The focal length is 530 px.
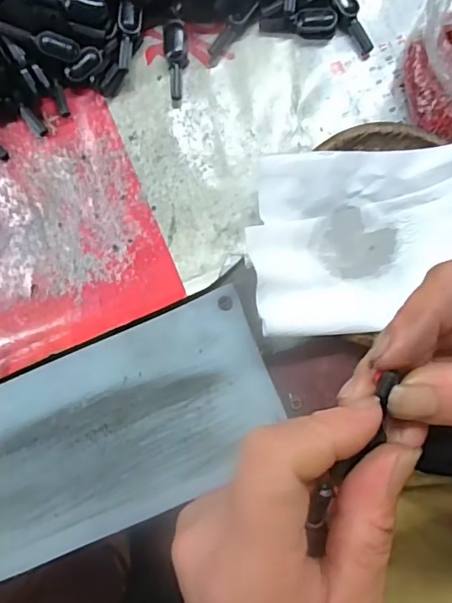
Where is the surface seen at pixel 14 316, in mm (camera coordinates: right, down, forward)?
(-117, 7, 300)

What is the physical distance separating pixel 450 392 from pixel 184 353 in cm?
14.6

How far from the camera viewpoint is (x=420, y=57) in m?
0.271

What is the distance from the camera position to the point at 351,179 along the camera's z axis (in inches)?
10.92

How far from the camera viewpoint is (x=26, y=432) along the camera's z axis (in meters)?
0.291

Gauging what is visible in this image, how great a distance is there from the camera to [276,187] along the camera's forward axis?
0.268 meters

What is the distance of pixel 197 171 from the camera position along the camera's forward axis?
0.295m

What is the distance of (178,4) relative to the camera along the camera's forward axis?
0.290m

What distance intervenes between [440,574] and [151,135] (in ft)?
0.976

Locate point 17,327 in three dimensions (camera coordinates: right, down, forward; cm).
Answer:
(-11.6, 1.3, 30.0)

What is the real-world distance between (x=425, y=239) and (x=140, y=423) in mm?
180

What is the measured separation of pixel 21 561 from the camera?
0.953 ft

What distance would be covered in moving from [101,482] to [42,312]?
0.315 feet

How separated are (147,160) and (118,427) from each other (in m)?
0.147

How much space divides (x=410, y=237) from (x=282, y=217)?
0.231 ft

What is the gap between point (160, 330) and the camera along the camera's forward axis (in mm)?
286

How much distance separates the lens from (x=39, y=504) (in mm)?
290

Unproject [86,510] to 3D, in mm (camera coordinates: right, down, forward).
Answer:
(-72, 107, 289)
